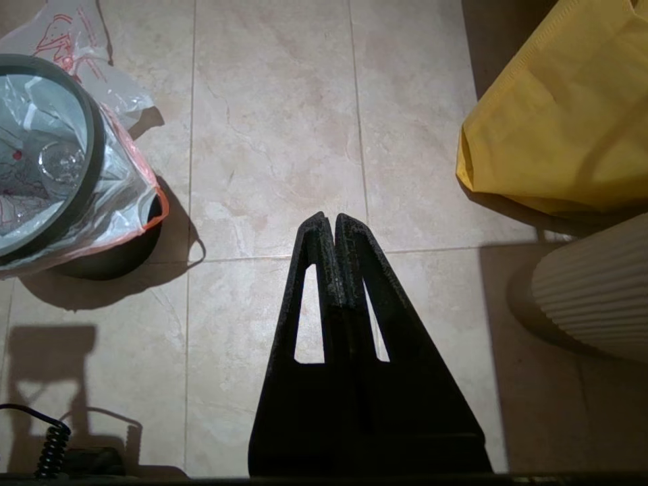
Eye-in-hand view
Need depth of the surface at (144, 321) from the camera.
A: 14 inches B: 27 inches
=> B
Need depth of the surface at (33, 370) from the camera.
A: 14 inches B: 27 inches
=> B
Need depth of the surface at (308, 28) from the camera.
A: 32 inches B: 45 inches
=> A
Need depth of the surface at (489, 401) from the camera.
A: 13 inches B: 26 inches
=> B
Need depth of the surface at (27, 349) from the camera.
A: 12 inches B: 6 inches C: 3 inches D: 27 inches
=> D
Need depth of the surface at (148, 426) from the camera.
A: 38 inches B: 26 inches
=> B
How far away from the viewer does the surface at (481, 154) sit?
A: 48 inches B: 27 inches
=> B
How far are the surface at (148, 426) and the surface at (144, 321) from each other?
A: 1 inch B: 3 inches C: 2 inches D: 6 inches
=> D
